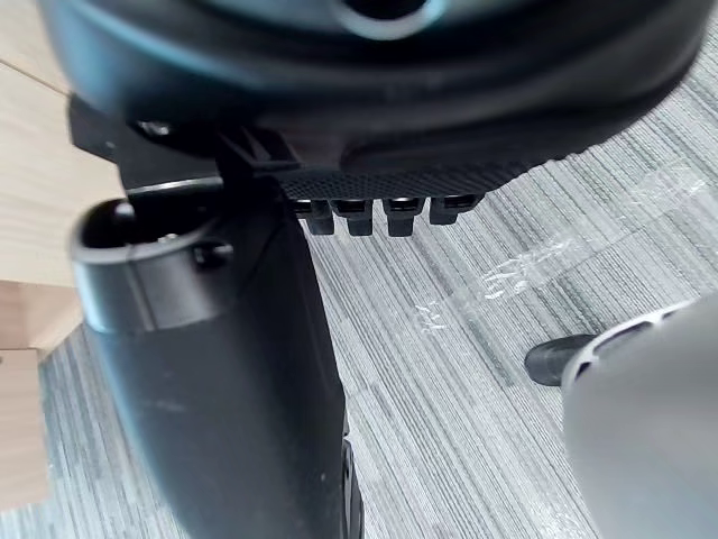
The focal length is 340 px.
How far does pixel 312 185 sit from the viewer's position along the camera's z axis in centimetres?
7.0

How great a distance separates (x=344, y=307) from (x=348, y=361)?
0.368ft

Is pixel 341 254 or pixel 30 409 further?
pixel 30 409

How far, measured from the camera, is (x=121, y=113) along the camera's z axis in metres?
0.05

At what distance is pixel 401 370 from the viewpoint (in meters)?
0.66

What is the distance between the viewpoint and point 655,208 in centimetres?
51.5

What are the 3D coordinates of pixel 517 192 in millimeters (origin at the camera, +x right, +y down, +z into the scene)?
(269, -144, 604)

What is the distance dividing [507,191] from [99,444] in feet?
4.16

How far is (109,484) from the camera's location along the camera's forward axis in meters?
0.94

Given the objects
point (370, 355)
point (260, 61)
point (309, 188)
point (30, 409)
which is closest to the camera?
point (260, 61)

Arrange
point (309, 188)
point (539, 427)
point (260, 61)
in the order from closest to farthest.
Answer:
point (260, 61) < point (309, 188) < point (539, 427)

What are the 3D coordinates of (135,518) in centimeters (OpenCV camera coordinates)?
(-60.8, 64.3, 88.1)

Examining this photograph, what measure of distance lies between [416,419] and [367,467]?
142mm

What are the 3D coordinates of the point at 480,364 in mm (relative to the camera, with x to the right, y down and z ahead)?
(204, 162, 604)

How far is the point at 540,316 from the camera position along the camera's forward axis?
56.8 cm

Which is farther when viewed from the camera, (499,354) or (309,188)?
(499,354)

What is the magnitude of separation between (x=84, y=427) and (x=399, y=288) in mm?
1068

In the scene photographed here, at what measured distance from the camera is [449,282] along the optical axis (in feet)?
2.10

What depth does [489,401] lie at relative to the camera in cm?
59.1

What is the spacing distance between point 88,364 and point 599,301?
1355mm

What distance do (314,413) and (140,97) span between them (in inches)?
2.19

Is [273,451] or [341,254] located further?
[341,254]

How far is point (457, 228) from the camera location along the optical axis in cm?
64.5
